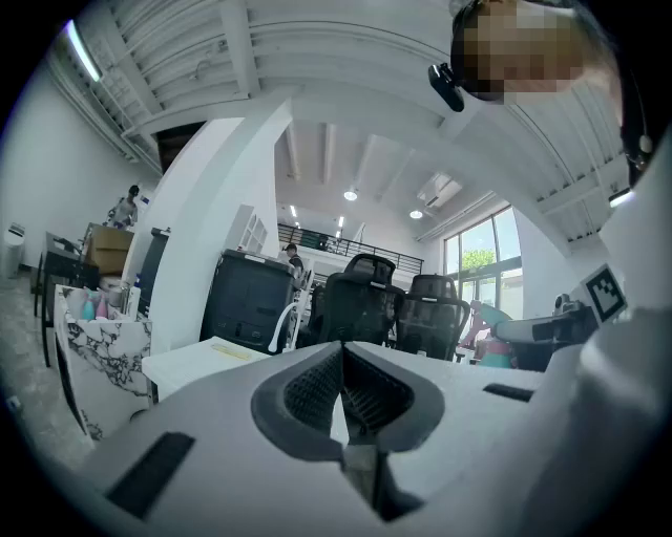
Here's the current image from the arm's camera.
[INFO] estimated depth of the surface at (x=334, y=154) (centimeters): 460.1
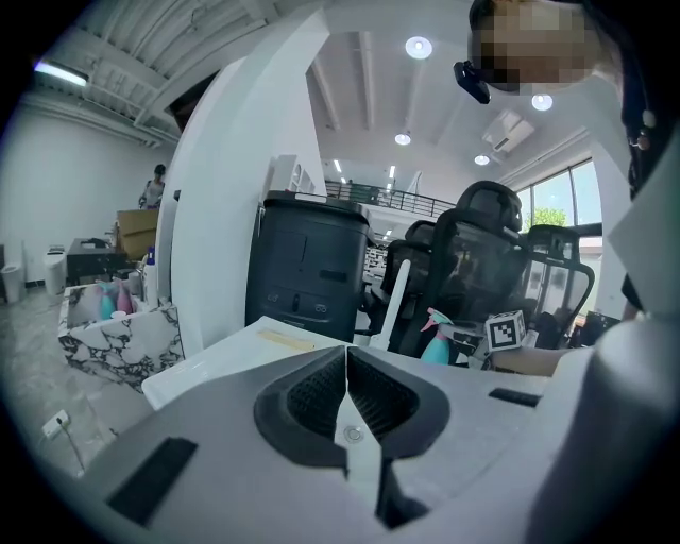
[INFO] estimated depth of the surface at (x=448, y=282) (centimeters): 48.5
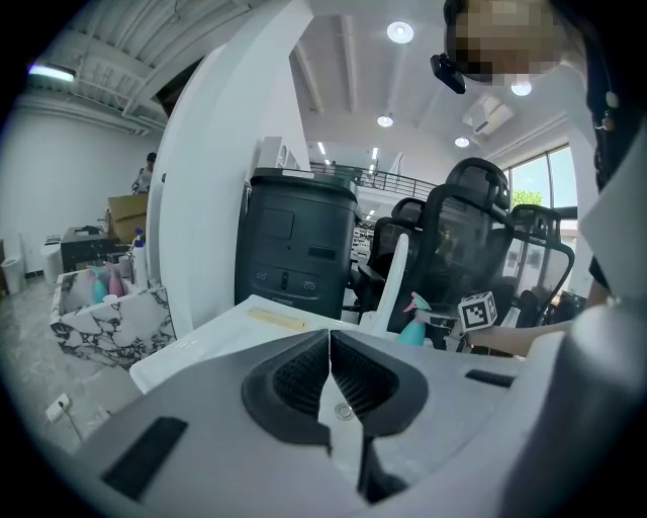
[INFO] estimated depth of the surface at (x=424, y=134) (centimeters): 369.0
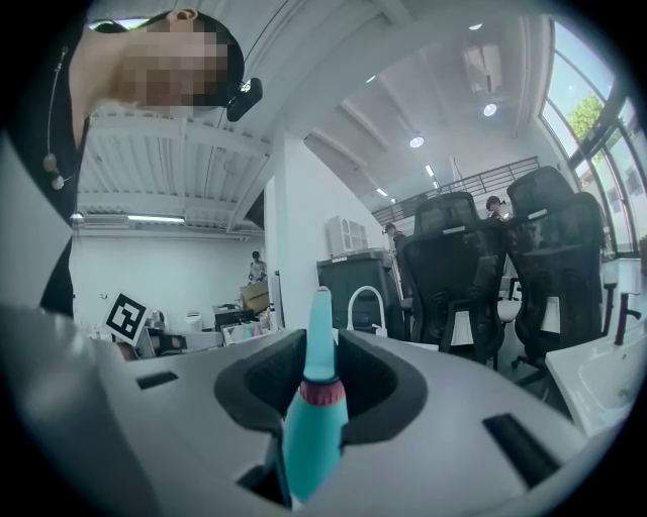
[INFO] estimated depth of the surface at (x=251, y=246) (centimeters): 398.8
